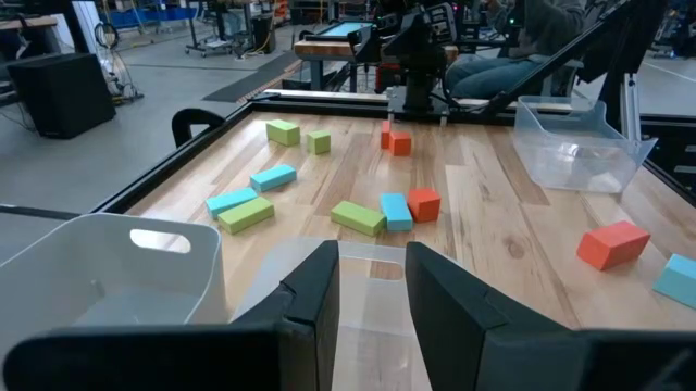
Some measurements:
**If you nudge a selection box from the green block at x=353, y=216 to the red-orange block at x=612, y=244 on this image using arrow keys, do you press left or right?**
right

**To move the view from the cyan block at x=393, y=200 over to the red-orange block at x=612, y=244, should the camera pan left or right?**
right

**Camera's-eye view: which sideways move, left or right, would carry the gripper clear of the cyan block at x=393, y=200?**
left

